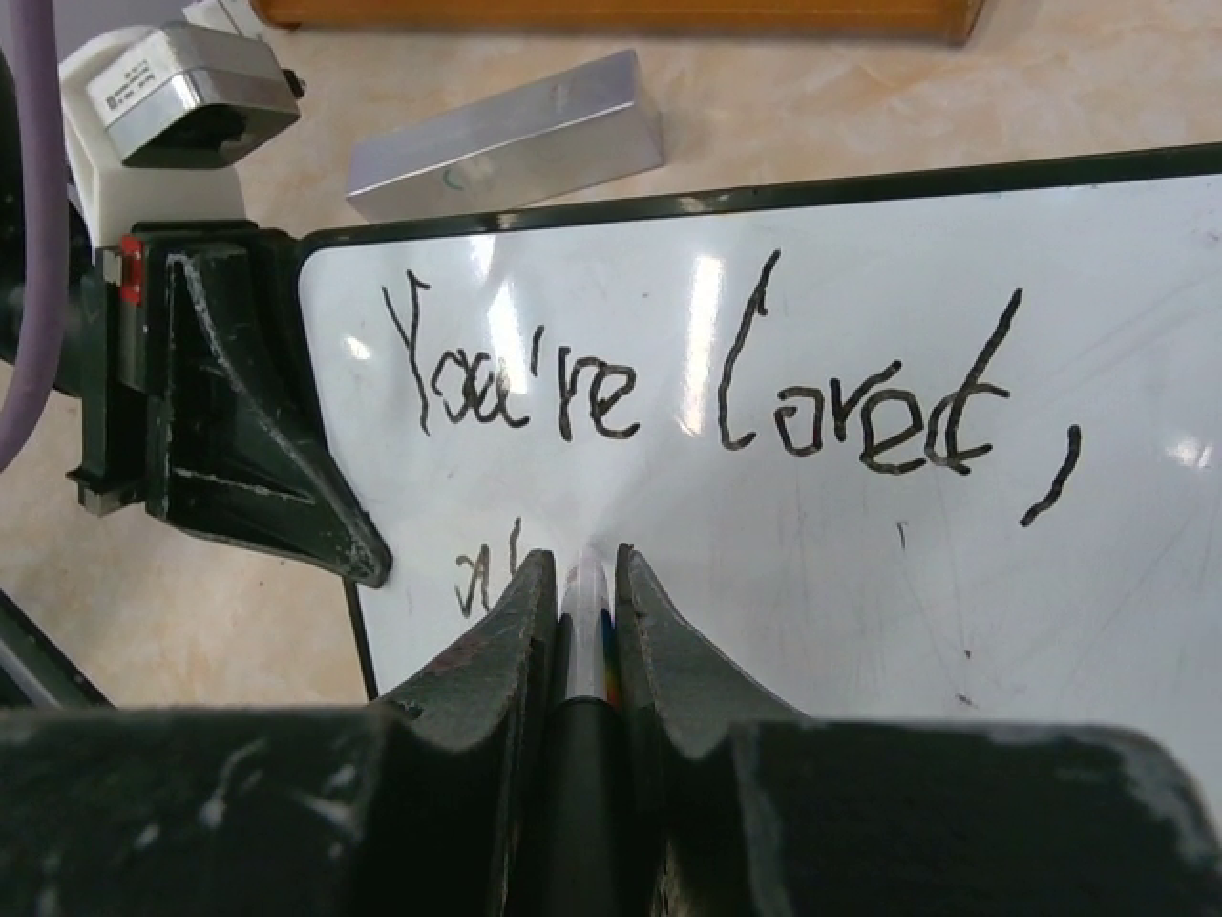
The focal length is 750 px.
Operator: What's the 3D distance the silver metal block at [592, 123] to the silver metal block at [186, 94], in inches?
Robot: Straight-line distance, the silver metal block at [592, 123] to the silver metal block at [186, 94]: 7.9 inches.
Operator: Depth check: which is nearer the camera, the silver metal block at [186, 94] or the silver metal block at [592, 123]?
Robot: Of the silver metal block at [592, 123] and the silver metal block at [186, 94], the one nearer the lens is the silver metal block at [186, 94].
